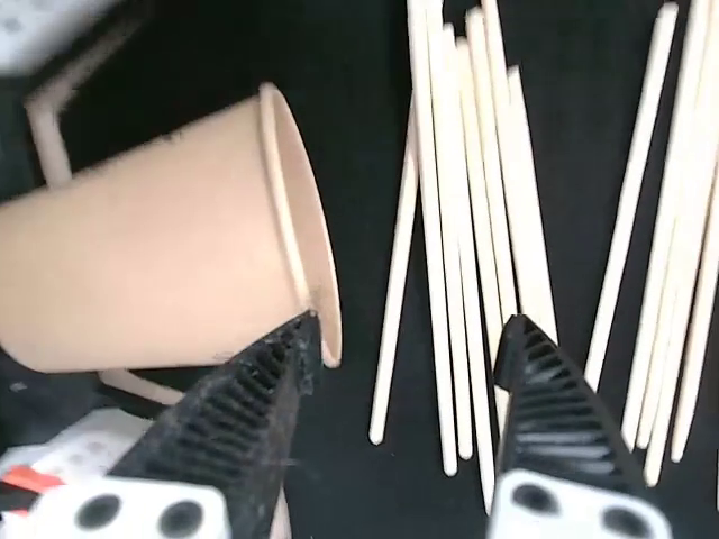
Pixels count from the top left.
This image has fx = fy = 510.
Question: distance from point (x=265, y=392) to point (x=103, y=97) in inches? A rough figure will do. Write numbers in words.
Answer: Five inches

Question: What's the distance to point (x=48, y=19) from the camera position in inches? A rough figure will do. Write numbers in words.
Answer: Six inches

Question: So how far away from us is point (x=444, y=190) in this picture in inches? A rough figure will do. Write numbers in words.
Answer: Seven inches

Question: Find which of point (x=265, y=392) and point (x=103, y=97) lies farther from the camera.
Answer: Point (x=103, y=97)

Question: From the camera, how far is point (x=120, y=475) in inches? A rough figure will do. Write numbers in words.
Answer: Three inches

